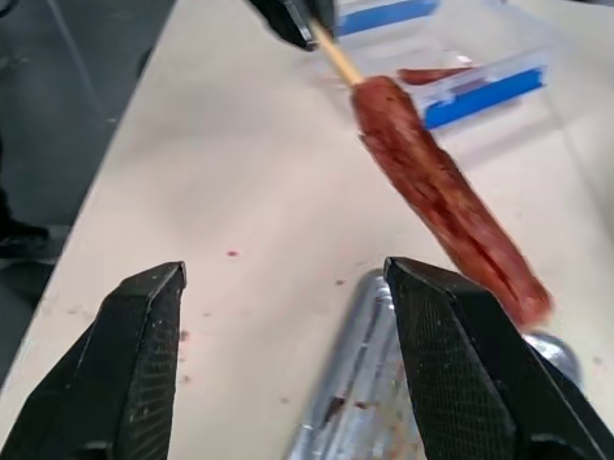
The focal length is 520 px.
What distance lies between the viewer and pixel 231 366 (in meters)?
0.283

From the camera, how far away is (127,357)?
0.211ft

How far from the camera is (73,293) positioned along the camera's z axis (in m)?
0.296

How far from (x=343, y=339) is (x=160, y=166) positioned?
186mm

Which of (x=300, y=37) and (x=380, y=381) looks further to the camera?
(x=380, y=381)

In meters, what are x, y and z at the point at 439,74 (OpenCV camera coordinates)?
(0.124, -0.146, 0.496)

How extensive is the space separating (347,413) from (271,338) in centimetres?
5.9

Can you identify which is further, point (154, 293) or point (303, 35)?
point (303, 35)

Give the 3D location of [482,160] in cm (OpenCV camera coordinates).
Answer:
(14.7, -5.8, 44.5)

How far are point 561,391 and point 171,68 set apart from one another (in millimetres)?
454

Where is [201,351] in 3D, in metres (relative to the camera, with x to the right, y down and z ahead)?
(-0.059, 0.068, 0.286)

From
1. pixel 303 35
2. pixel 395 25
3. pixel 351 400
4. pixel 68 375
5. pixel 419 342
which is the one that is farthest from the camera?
pixel 395 25

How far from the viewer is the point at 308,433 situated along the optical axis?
0.265 metres

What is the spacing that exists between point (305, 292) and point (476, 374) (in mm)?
258

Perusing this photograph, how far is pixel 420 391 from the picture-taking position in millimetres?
87

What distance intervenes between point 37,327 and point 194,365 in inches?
3.61

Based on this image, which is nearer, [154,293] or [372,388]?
[154,293]

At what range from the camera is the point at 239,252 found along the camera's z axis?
0.336 metres

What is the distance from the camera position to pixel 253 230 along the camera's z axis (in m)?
0.350

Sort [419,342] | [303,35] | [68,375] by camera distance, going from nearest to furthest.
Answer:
[68,375] → [419,342] → [303,35]

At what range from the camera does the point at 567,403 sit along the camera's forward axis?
0.063m

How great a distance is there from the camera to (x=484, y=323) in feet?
0.237

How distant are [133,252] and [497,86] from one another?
0.324m
